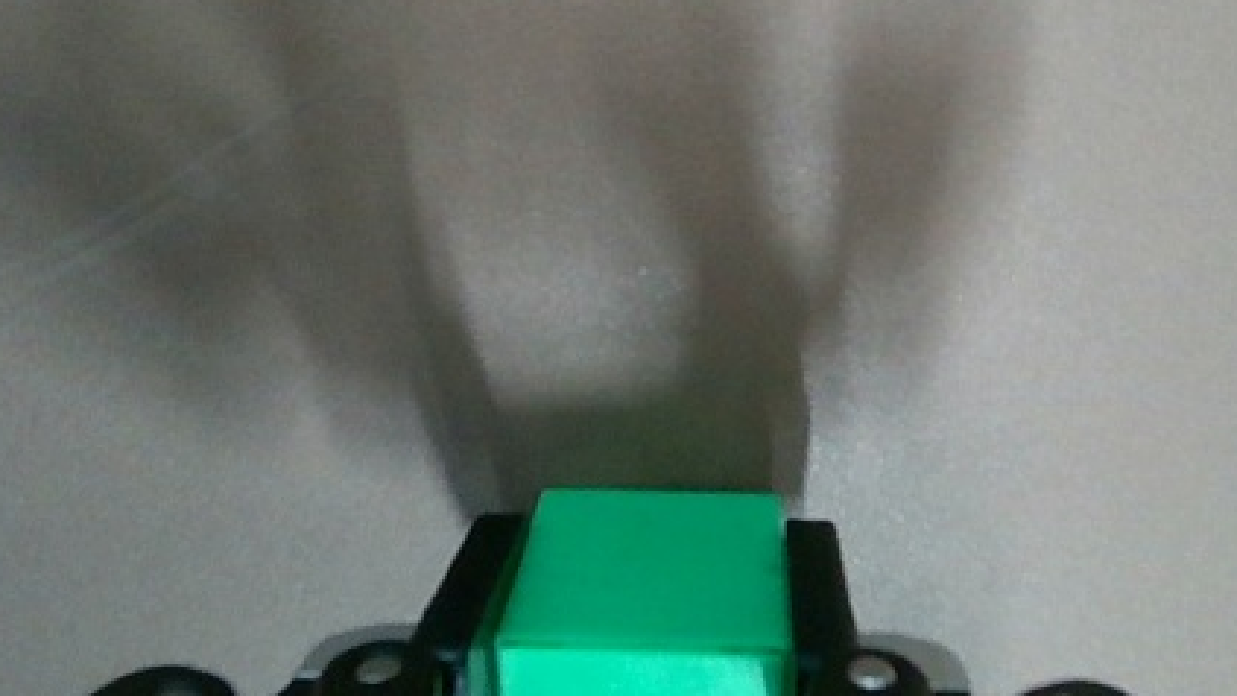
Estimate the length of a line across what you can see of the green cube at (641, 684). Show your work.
Real size ≈ 3.2 cm
Edges: (501, 684), (791, 684)
Size in the image = 791 - 501 = 290 px
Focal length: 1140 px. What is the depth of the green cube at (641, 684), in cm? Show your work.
Depth = focal length × real size / size in the image = 1140 × 3.2 / 290 = 12.6 cm
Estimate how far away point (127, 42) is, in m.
0.137
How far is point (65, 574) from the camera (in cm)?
16.4
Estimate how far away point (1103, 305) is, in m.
0.160
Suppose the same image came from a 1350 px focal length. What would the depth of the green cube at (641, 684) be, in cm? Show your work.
Depth = focal length × real size / size in the image = 1350 × 3.2 / 290 = 14.9 cm
